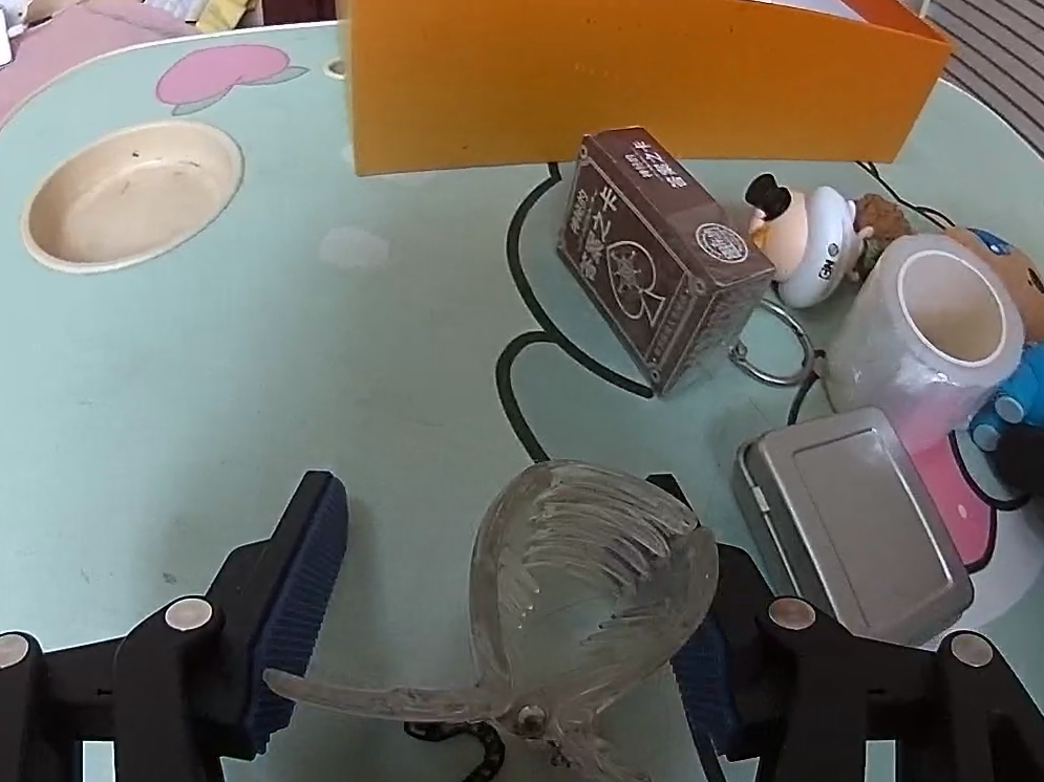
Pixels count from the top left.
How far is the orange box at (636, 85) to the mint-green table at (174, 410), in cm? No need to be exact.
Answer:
16
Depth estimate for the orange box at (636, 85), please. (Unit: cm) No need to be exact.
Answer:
19
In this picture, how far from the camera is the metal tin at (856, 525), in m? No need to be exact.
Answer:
0.11
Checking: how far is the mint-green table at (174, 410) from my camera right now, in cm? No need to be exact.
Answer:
14
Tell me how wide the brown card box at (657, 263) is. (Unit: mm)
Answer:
60
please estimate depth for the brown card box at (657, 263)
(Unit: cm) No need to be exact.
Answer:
14
